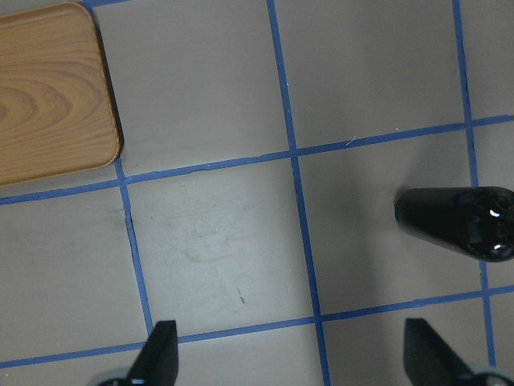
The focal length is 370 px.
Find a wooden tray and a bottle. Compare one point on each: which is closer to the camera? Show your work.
Wooden tray: at (58, 122), depth ≈ 50.5 cm
Bottle: at (468, 220), depth ≈ 33.9 cm
Comparison: 33.9 < 50.5
Closer: bottle
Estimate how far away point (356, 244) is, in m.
0.521
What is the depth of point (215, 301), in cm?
53.0
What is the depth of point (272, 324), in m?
0.533
